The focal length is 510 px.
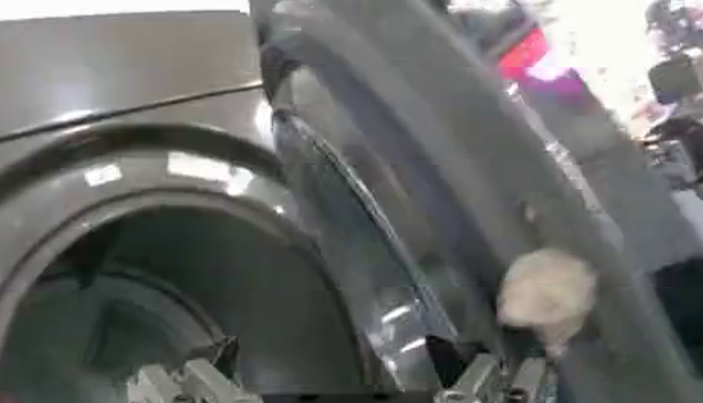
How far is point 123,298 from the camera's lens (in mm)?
497

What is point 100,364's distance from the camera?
0.45 meters

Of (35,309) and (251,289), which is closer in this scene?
(35,309)

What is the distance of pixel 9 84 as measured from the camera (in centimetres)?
51.3

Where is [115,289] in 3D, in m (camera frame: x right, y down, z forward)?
(-0.242, 0.090, 0.495)

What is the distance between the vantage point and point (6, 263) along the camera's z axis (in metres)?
0.41

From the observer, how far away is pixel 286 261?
0.62 metres

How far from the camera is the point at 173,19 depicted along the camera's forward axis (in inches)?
28.35

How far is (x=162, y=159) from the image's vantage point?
0.56 metres

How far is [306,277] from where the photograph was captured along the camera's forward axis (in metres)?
0.62

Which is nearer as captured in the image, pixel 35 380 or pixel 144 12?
pixel 35 380

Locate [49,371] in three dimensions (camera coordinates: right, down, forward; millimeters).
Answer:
(-267, 150, 418)

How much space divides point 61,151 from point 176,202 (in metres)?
0.13

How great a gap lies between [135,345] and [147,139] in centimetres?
22.5

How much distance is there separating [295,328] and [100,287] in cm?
23.8

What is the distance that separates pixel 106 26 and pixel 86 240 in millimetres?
311

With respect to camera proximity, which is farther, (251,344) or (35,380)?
(251,344)

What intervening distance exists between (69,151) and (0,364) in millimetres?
222

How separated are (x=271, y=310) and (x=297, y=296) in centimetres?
3.7

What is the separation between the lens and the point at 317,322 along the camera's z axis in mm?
625

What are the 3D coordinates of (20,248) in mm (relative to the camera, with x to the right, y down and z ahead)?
(-294, 41, 425)
